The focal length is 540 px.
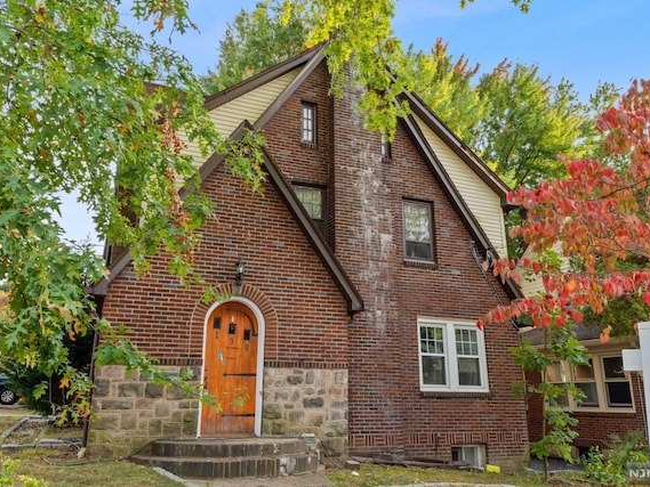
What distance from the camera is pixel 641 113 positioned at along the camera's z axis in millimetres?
6159

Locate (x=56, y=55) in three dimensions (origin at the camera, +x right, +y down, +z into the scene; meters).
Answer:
(-2.13, -1.50, 4.26)

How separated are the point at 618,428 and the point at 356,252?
9.32m

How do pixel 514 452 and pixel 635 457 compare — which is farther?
pixel 514 452

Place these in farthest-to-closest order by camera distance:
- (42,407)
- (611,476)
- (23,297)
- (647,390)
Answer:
(42,407)
(611,476)
(23,297)
(647,390)

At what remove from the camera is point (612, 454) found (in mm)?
11160

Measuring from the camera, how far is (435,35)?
2423 centimetres

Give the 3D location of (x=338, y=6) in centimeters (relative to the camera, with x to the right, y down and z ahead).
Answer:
(23, -393, 896)

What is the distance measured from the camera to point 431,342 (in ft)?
39.1

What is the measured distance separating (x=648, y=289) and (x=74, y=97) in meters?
6.13

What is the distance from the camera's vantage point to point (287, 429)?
9301 mm

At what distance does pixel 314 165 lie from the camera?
12224mm

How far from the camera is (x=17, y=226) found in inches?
118

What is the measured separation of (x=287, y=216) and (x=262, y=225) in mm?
538

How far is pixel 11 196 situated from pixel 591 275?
6.61 m

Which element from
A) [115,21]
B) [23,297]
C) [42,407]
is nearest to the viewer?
[23,297]

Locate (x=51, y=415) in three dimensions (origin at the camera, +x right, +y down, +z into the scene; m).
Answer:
(-5.89, 3.72, 11.56)

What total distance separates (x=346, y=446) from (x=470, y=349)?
13.2 feet

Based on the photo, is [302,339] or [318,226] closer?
[302,339]

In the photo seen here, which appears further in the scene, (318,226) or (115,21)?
(318,226)

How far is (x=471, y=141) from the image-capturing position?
2476 cm

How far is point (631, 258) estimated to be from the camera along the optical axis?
13033mm

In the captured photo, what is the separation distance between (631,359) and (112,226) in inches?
167
